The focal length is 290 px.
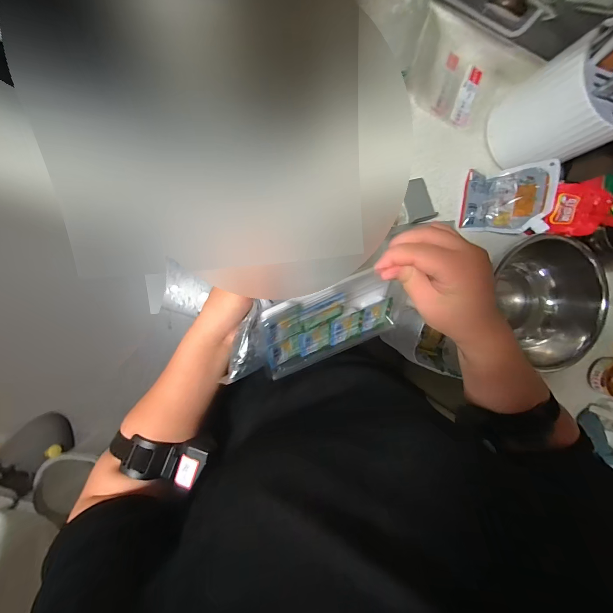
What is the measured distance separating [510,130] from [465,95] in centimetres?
13.0

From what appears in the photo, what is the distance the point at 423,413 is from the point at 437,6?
2.448ft

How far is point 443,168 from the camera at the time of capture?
0.652m

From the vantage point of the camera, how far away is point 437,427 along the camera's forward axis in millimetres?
299

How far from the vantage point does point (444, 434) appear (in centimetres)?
29.6

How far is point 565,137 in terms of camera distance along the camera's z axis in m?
0.517

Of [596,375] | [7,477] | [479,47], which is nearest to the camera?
[479,47]

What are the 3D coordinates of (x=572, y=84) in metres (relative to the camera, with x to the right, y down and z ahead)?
(0.442, -0.368, 0.477)

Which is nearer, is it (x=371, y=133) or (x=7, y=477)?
(x=371, y=133)

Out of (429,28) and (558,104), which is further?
(429,28)

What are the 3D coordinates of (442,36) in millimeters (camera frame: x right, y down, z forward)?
(274, -545, 579)

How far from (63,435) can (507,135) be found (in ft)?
5.692

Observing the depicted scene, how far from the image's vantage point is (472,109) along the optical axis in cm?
65.5

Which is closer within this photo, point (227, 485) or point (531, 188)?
point (227, 485)

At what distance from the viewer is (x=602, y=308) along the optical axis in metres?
0.594

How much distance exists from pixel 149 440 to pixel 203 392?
68mm

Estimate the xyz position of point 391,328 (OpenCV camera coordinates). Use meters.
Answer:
(0.103, 0.026, 0.348)

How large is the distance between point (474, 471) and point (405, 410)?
0.264 feet

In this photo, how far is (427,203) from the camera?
0.649 metres

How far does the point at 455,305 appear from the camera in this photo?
23.2cm

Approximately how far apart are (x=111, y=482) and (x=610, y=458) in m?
1.047

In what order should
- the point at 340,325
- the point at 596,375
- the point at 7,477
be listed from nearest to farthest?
the point at 340,325 < the point at 596,375 < the point at 7,477

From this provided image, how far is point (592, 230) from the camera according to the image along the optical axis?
1.805 ft
